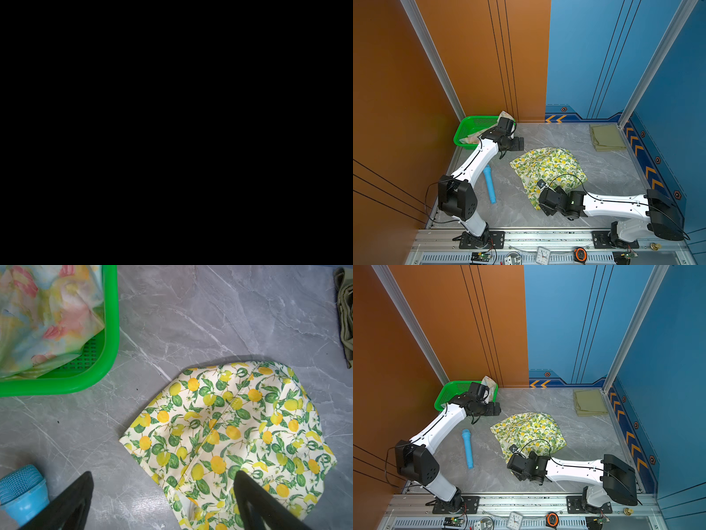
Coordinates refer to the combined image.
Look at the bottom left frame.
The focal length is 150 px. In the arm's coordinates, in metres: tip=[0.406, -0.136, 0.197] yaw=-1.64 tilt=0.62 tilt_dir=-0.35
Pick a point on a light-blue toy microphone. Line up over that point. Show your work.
Light-blue toy microphone: at (22, 491)
Spot straight below the gripper: (146, 438)
Error right in the image: about -0.164 m
Error up in the image: about -0.054 m
Image right, in the arm's axes = (cos(yaw), sin(yaw)) = (cos(-1.64), sin(-1.64)) = (-0.069, -0.998)
Image up, in the arm's axes = (-sin(yaw), cos(yaw)) = (0.998, -0.069)
Move = error right * image right + error up * image up = -0.164 * (-0.069, -0.998) + (-0.054) * (0.998, -0.069) = (-0.043, 0.167) m
Goal = tip + move = (0.406, -0.136) + (-0.043, 0.167) = (0.363, 0.031) m
Distance to move = sqrt((-0.043)^2 + 0.167^2) = 0.172 m
Lined up before moving (within 0.02 m)? 0.172 >= 0.02, so no
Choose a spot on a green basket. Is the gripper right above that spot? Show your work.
Green basket: at (109, 334)
Spot straight below the gripper: (146, 438)
Error right in the image: about -0.052 m
Error up in the image: about 0.130 m
Image right, in the arm's axes = (cos(yaw), sin(yaw)) = (cos(-1.64), sin(-1.64)) = (-0.069, -0.998)
Image up, in the arm's axes = (-sin(yaw), cos(yaw)) = (0.998, -0.069)
Move = error right * image right + error up * image up = -0.052 * (-0.069, -0.998) + 0.130 * (0.998, -0.069) = (0.133, 0.043) m
Goal = tip + move = (0.406, -0.136) + (0.133, 0.043) = (0.539, -0.093) m
Distance to move = sqrt(0.133^2 + 0.043^2) = 0.140 m
Lined up (within 0.02 m)? 0.140 >= 0.02, so no
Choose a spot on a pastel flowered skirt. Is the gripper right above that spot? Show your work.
Pastel flowered skirt: at (27, 323)
Spot straight below the gripper: (146, 438)
Error right in the image: about -0.168 m
Error up in the image: about 0.157 m
Image right, in the arm's axes = (cos(yaw), sin(yaw)) = (cos(-1.64), sin(-1.64)) = (-0.069, -0.998)
Image up, in the arm's axes = (-sin(yaw), cos(yaw)) = (0.998, -0.069)
Move = error right * image right + error up * image up = -0.168 * (-0.069, -0.998) + 0.157 * (0.998, -0.069) = (0.168, 0.157) m
Goal = tip + move = (0.406, -0.136) + (0.168, 0.157) = (0.574, 0.021) m
Distance to move = sqrt(0.168^2 + 0.157^2) = 0.230 m
Lined up (within 0.02 m)? 0.230 >= 0.02, so no
